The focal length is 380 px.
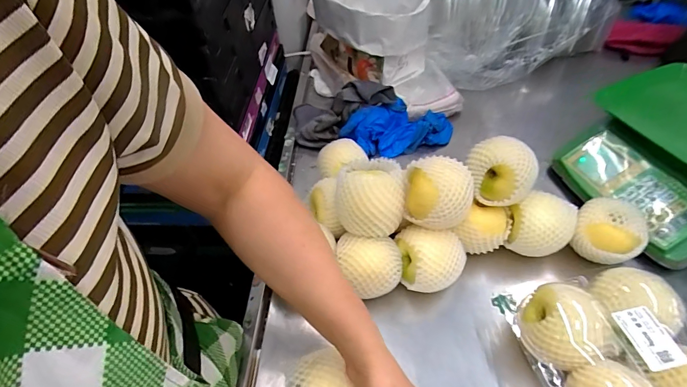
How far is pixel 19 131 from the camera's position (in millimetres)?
154

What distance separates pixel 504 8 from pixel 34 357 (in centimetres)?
80.1

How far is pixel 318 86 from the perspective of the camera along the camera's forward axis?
34.04 inches

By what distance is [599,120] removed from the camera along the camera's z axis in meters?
0.612

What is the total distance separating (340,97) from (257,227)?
43.3cm

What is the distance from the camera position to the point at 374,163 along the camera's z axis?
1.638 feet

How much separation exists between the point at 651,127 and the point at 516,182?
10.65 inches

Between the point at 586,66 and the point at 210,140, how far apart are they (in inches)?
34.38

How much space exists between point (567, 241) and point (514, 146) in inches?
6.10

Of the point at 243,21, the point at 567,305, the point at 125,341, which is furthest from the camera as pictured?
the point at 243,21

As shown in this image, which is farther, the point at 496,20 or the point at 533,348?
the point at 496,20

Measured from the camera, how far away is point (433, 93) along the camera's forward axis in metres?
0.724

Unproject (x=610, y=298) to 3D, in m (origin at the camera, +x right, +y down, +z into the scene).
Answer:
(0.302, 0.119, 0.425)

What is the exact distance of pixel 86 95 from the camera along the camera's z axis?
0.585 feet

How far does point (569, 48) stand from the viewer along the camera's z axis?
0.796 meters

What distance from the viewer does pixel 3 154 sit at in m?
0.150

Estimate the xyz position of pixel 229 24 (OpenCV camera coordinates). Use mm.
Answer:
(-182, -269, 600)

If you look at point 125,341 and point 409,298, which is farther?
point 409,298

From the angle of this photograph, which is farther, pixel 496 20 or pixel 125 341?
pixel 496 20

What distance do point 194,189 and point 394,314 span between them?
318mm

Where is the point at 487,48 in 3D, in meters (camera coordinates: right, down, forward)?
(0.284, -0.286, 0.743)

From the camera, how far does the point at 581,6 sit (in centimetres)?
74.0

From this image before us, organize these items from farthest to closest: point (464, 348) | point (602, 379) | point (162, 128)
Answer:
point (464, 348)
point (602, 379)
point (162, 128)
